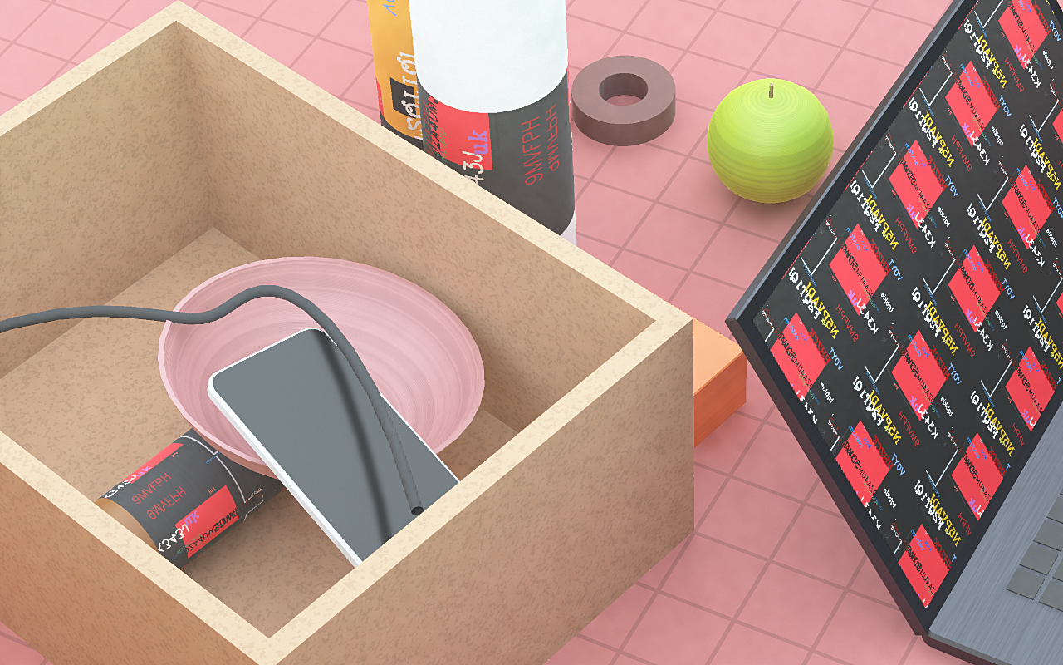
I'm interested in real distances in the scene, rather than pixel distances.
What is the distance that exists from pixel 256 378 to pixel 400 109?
0.303 metres

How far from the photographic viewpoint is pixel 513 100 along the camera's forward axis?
61.37 inches

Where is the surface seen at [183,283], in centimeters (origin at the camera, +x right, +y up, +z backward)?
(-21.4, 3.0, -169.6)

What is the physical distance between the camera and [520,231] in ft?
4.833

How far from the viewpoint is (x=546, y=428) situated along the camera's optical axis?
1374 mm

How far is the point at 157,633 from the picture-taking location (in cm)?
135.5

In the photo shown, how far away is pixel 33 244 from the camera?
1.611 m

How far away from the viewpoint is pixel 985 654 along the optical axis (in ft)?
4.794

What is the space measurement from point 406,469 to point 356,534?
44 mm

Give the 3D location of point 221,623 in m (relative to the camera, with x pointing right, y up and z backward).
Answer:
(-0.146, -0.137, -1.298)

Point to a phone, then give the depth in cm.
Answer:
(327,440), 144.7 cm

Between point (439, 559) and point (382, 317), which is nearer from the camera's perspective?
point (439, 559)

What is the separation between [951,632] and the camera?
1.472 meters

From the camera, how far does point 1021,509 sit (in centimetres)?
152.9

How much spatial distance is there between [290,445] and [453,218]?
6.42 inches

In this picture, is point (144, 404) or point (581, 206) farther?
point (581, 206)

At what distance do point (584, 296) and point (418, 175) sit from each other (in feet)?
0.403

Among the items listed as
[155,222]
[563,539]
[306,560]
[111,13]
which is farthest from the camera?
[111,13]
